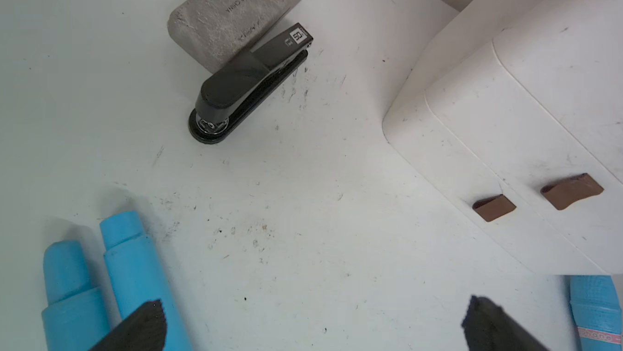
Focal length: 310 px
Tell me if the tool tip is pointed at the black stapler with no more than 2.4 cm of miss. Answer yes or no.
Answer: no
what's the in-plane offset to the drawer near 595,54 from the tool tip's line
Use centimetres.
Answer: 15.3 cm right and 5.0 cm up
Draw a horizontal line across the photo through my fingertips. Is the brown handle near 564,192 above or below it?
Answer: above
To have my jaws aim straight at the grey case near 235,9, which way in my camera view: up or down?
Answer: up
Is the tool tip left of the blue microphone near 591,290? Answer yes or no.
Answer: yes
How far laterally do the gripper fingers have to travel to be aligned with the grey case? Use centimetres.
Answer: 8.0 cm left
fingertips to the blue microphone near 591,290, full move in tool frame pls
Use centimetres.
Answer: 30.6 cm right, 20.8 cm down and 17.5 cm forward
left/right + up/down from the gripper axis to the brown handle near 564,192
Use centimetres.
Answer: 19.2 cm right and 5.6 cm down
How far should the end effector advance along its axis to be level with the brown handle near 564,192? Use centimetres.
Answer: around 13.6 cm
